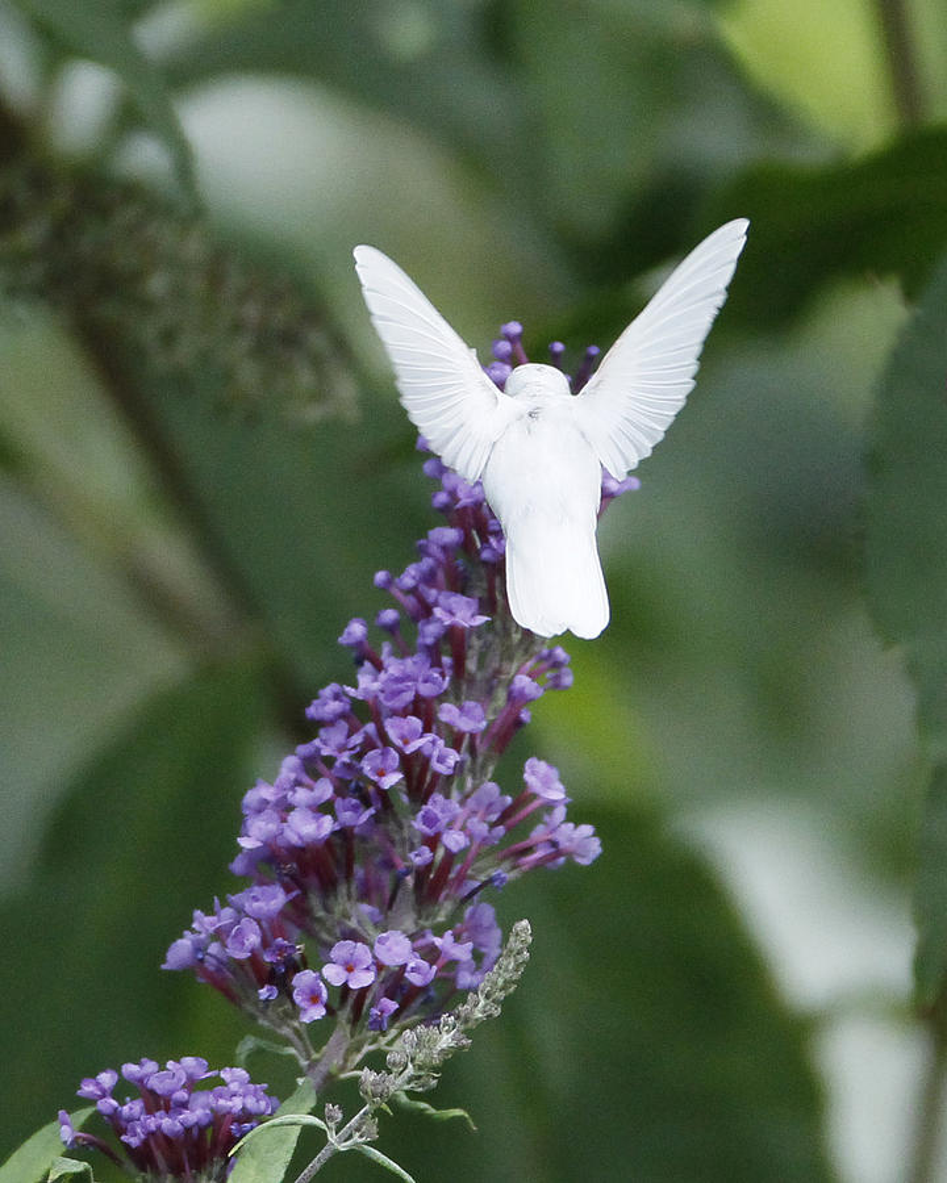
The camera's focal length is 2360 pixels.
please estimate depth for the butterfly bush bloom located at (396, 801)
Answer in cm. 47.1
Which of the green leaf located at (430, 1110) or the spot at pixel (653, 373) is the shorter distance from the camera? green leaf located at (430, 1110)
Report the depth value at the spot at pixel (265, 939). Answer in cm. 43.8
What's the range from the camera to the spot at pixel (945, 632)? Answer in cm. 49.7
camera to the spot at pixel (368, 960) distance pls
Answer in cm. 41.9
